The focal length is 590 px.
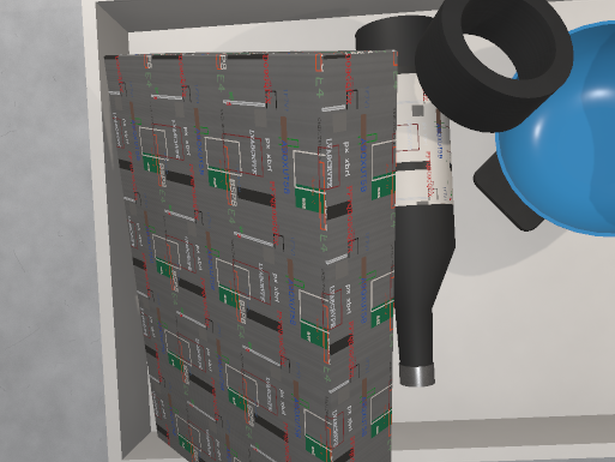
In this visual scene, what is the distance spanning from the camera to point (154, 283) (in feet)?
1.428

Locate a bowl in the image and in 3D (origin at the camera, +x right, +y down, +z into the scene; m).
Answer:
(614, 133), at (0.266, -0.084, 0.506)

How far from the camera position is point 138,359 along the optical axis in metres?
0.535

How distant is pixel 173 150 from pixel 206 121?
0.044 metres

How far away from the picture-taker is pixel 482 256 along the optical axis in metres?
0.536

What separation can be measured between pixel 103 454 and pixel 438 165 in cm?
41.2

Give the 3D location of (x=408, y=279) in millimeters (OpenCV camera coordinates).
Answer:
(82, 39, 476)

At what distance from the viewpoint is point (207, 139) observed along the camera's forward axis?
0.342 m

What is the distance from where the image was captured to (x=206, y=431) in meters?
0.433

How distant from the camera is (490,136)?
53.7cm

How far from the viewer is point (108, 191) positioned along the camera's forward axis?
0.492 m

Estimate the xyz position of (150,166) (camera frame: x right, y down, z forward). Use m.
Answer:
(-0.105, -0.043, 0.397)

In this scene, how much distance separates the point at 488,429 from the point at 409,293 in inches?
5.71

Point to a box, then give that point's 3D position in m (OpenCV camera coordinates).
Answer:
(267, 271), at (-0.022, 0.023, 0.331)

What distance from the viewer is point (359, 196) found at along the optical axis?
30.1 centimetres

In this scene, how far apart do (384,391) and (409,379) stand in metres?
0.143
